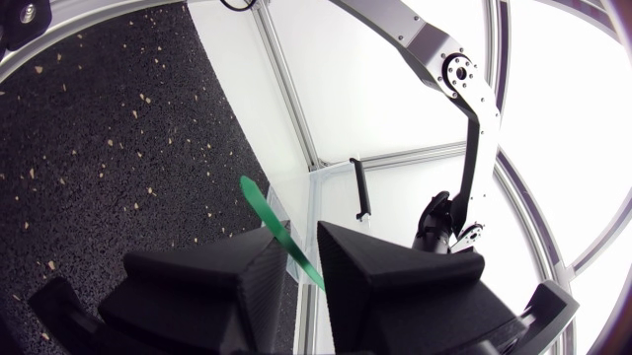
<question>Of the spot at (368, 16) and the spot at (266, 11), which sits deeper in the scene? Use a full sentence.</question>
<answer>Between the spot at (368, 16) and the spot at (266, 11), the greater distance from the camera belongs to the spot at (266, 11).</answer>
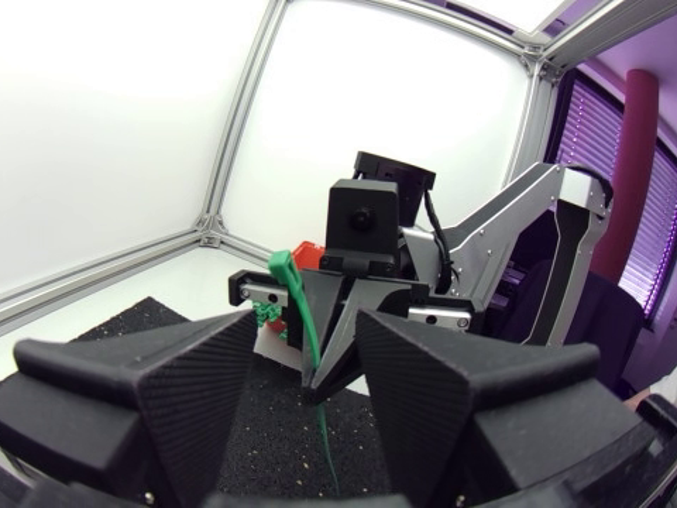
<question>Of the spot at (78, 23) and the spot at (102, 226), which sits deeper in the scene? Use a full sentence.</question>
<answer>Between the spot at (78, 23) and the spot at (102, 226), the greater distance from the camera belongs to the spot at (102, 226).</answer>
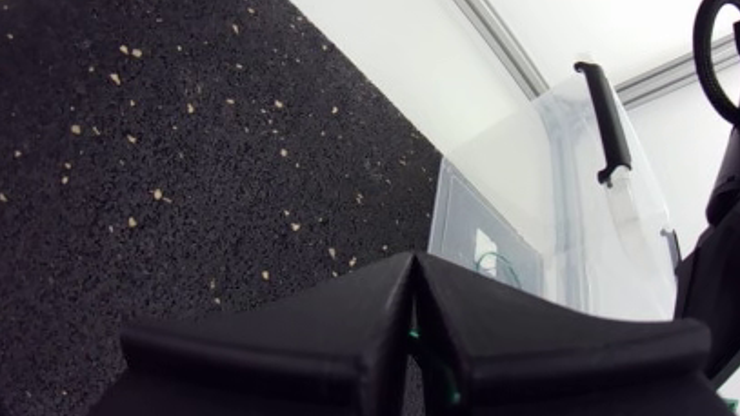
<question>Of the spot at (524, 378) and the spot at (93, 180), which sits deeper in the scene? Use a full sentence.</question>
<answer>Between the spot at (524, 378) and the spot at (93, 180), the greater distance from the camera belongs to the spot at (93, 180).</answer>
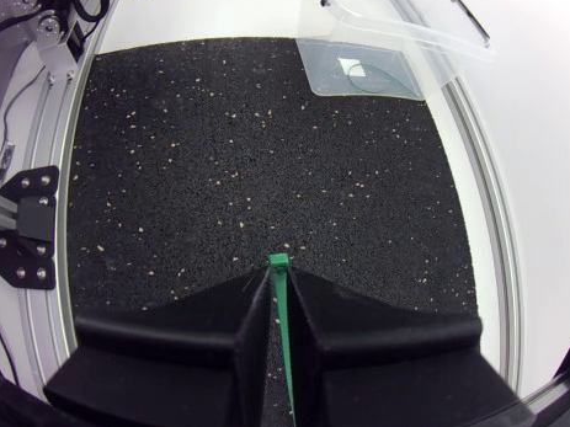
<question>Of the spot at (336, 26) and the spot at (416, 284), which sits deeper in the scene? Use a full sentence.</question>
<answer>Between the spot at (336, 26) and the spot at (416, 284), the greater distance from the camera belongs to the spot at (416, 284).</answer>
